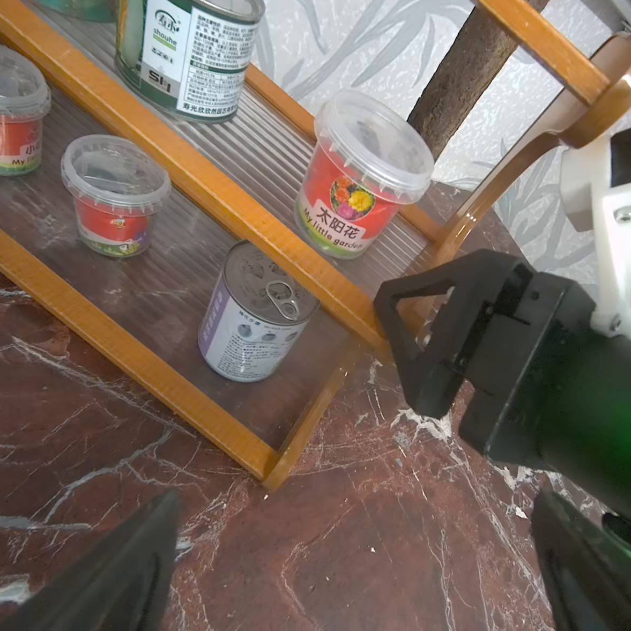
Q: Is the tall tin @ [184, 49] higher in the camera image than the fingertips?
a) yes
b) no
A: a
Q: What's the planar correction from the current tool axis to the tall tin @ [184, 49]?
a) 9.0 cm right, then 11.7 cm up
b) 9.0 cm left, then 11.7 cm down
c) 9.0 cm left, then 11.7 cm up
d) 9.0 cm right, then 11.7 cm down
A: c
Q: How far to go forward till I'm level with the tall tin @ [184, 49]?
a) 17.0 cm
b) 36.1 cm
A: a
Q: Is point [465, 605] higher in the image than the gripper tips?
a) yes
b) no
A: b
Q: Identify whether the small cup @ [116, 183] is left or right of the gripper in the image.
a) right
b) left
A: b
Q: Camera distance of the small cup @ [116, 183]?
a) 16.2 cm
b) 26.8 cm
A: b
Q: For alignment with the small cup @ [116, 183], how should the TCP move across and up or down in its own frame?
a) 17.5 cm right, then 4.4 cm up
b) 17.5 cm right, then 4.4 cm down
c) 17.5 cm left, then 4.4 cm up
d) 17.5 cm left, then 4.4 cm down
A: c
